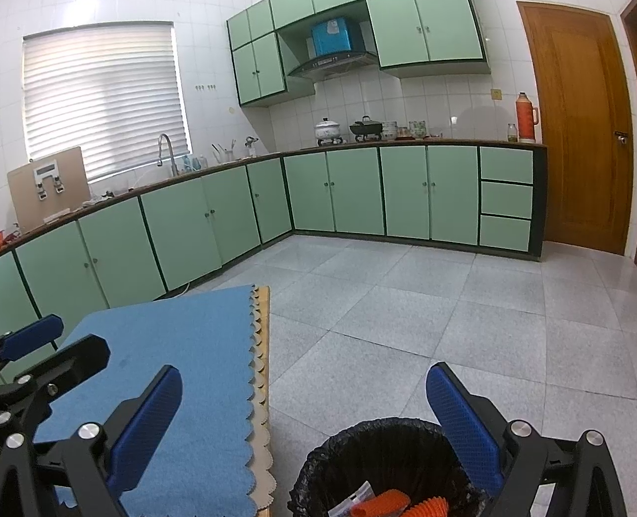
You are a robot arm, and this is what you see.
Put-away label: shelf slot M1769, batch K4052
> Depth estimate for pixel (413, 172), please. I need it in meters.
2.0 m.
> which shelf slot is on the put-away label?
The shelf slot is M1769.
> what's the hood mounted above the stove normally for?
extracting cooking smoke and fumes
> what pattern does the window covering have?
horizontal stripes
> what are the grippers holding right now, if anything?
nothing, they're empty
